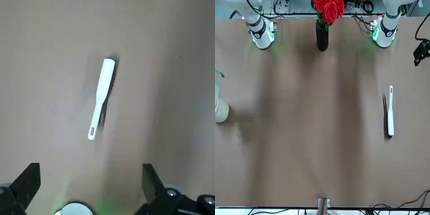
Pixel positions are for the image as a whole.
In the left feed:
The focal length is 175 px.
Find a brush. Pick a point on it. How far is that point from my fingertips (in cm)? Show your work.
Where the fingertips would meet: pixel (92, 166), depth: about 15.6 cm
Brush: pixel (100, 97), depth: about 58.7 cm
Forward = object depth - fingertip depth = 58.7 - 15.6 = 43.1 cm
Right of the fingertips: about 0.6 cm
Down from the fingertips: about -9.3 cm
Total distance = sqrt(forward^2 + right^2 + down^2) = sqrt(43.1^2 + 0.6^2 + (-9.3)^2) = 44.1 cm
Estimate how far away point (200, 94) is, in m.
0.609
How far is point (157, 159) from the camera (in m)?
0.664
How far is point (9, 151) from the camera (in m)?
0.712
